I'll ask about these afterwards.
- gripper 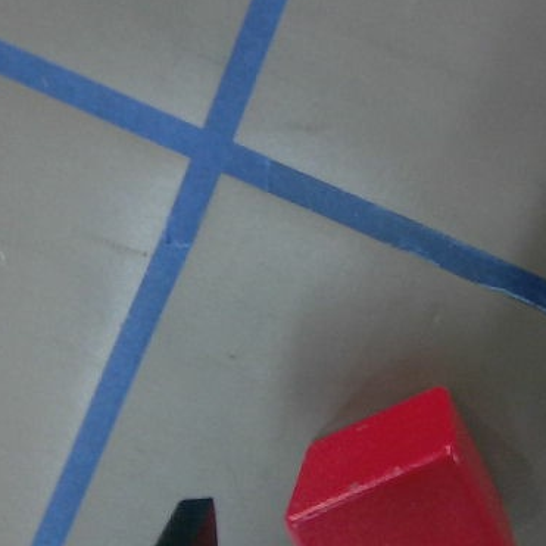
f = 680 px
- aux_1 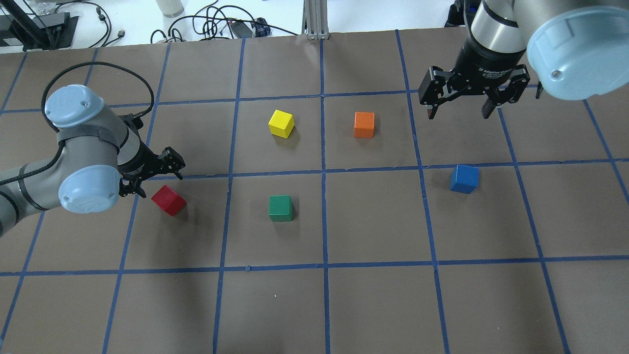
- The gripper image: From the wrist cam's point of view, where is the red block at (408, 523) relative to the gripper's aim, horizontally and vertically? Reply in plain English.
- That's 0.1 in left and 0.4 in down.
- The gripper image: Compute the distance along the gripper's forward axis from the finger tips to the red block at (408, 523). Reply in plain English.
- 0.5 in.
